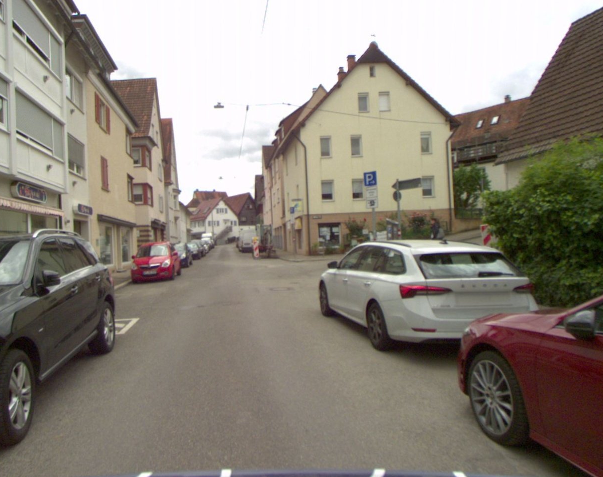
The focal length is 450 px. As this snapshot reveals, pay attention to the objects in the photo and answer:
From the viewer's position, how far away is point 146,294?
13.9 metres

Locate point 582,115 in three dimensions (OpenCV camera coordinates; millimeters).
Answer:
(10461, -4683, 19555)

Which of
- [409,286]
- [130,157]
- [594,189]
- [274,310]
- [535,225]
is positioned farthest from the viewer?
[130,157]

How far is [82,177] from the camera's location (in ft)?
57.7

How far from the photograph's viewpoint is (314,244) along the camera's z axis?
31541 mm

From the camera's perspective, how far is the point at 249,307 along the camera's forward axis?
1088 centimetres

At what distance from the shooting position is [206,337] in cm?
754

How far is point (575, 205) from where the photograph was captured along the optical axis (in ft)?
26.6

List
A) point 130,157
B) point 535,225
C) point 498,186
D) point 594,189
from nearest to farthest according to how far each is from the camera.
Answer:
1. point 594,189
2. point 535,225
3. point 130,157
4. point 498,186

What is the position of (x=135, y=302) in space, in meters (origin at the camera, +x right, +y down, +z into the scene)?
(-4.73, 1.81, 12.08)

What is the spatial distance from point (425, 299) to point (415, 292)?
0.59ft

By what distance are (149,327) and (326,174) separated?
24604 mm

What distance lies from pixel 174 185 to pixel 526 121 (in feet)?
122

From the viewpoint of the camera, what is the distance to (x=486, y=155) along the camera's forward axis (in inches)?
1824

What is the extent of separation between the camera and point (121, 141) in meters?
24.2

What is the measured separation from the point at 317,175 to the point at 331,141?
2517mm

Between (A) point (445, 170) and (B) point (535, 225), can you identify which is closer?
(B) point (535, 225)

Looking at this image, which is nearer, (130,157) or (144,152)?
(130,157)

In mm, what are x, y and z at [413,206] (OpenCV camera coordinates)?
(7285, -2171, 32888)

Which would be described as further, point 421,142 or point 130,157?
point 421,142

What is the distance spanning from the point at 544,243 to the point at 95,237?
53.7ft

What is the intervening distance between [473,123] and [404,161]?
2433cm

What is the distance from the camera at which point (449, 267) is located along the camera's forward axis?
571 cm
